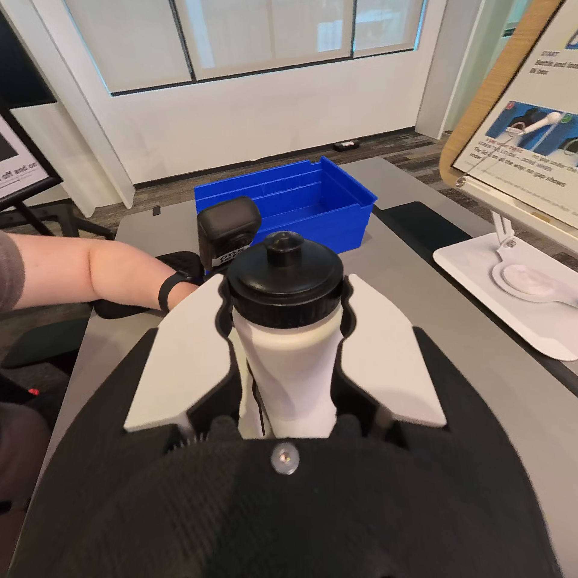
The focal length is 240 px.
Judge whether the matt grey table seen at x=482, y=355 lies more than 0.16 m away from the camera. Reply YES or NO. YES
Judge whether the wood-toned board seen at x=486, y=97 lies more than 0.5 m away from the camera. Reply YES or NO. NO
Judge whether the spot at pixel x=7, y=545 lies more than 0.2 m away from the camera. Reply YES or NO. YES
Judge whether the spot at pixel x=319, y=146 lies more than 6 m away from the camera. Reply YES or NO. NO
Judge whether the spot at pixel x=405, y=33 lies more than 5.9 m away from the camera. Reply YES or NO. NO
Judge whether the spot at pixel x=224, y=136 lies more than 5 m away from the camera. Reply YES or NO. NO
